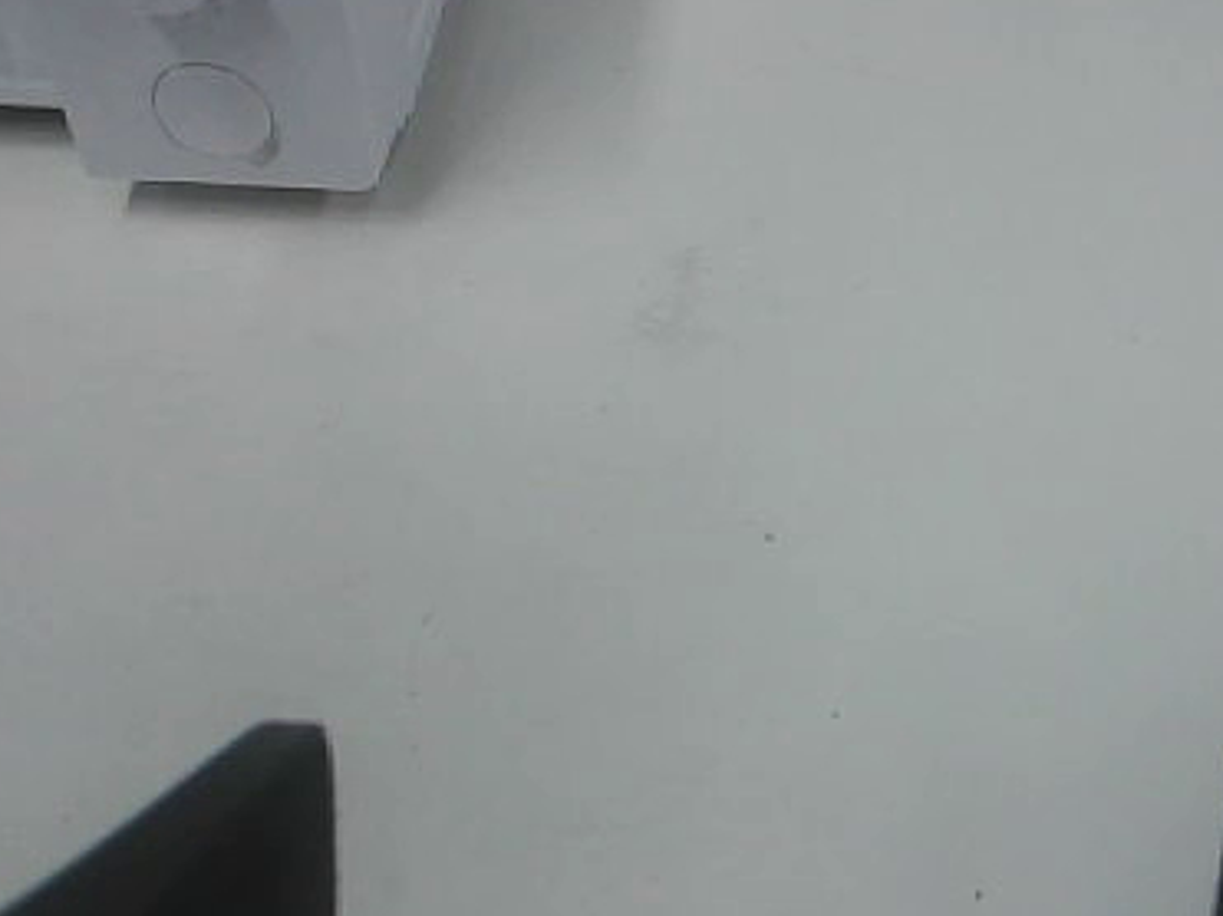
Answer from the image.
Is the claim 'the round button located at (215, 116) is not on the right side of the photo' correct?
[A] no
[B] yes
[B] yes
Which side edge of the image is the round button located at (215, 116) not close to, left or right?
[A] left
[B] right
[B] right
